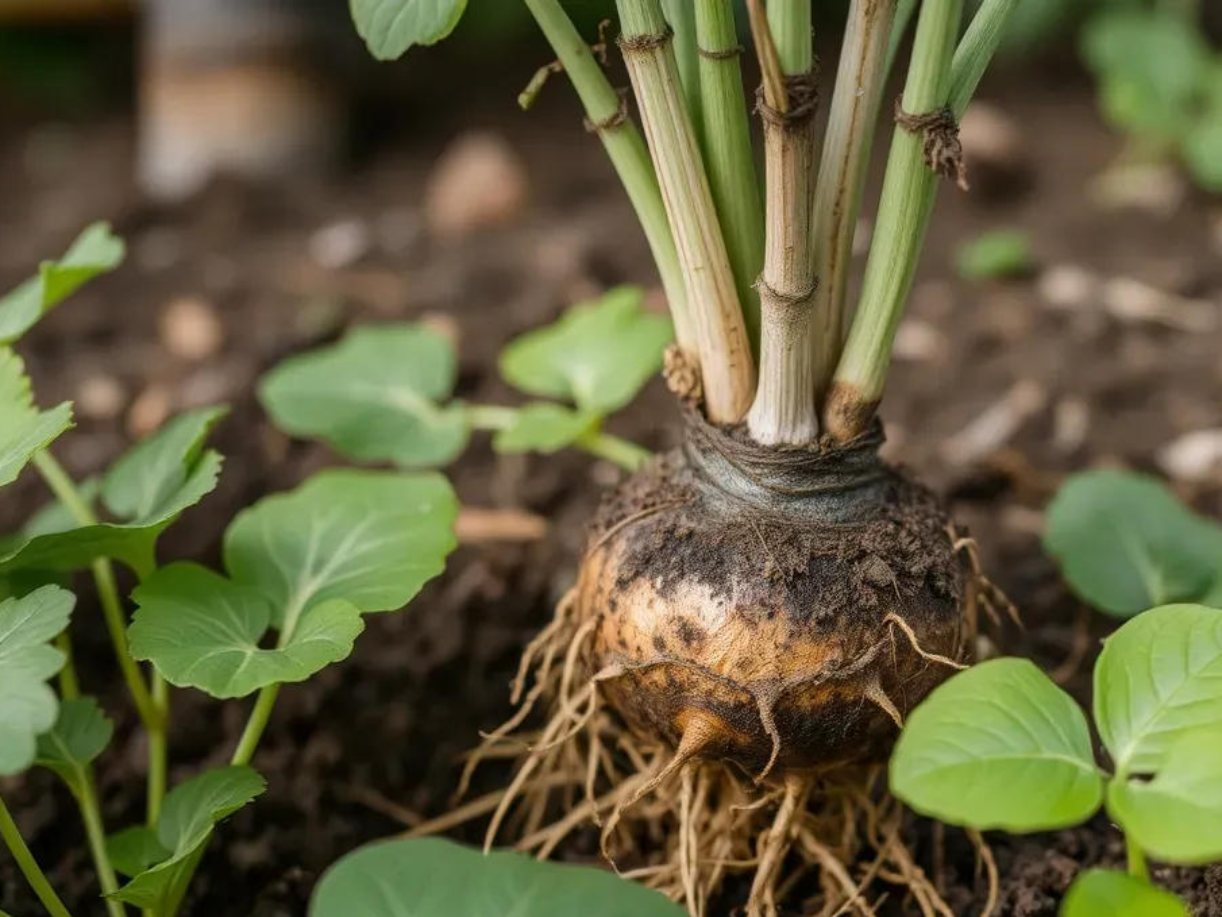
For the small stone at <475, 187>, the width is one inch.
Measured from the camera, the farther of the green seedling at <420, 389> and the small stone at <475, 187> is the small stone.
